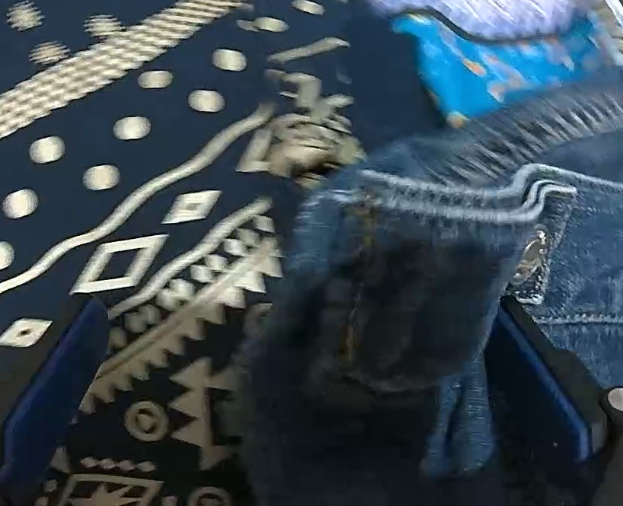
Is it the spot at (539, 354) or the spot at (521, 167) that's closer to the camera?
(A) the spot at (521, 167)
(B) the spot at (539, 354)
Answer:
B
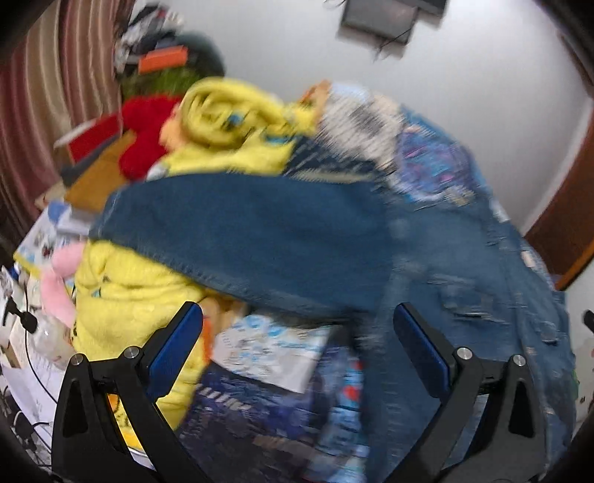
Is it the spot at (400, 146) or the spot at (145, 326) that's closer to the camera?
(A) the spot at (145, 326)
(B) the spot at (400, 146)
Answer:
A
